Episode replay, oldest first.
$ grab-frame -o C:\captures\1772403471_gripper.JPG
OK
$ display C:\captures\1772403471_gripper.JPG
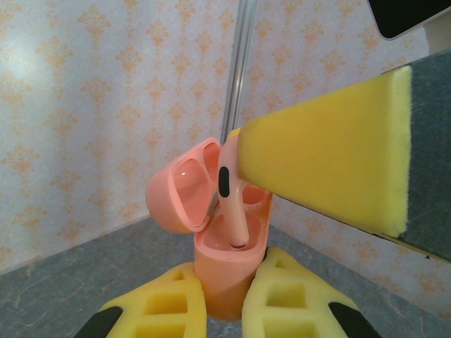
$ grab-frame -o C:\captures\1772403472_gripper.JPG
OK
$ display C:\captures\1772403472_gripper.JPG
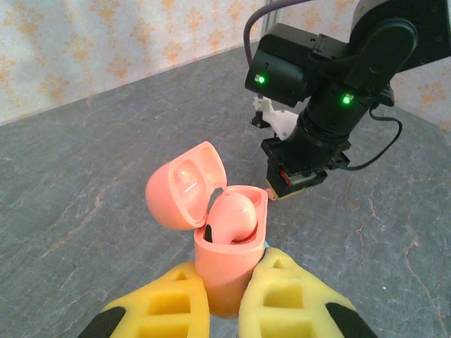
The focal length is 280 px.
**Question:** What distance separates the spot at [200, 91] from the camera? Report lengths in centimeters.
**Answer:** 63.7 cm

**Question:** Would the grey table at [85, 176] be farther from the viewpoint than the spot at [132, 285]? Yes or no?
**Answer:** yes

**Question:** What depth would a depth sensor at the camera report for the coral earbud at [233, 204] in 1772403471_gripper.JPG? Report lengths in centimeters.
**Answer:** 7.5 cm

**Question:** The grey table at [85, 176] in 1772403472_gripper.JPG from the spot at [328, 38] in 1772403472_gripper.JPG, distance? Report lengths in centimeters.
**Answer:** 39.3 cm

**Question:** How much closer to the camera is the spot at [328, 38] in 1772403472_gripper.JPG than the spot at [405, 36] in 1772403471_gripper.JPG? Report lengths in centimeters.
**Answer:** 29.1 cm

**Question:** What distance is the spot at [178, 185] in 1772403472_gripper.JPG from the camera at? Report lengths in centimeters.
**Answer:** 8.7 cm

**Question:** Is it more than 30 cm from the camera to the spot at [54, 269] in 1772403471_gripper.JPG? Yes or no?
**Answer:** yes

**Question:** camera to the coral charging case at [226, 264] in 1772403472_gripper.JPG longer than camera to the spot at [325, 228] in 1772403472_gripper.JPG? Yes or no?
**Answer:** no

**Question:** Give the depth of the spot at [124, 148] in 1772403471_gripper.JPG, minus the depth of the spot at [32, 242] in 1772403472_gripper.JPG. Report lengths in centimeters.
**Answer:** 28.9 cm

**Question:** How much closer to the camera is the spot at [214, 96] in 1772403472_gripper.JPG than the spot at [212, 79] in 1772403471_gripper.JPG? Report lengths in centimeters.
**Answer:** 16.1 cm

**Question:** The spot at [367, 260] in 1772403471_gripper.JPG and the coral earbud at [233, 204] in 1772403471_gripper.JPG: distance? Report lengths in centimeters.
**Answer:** 76.1 cm

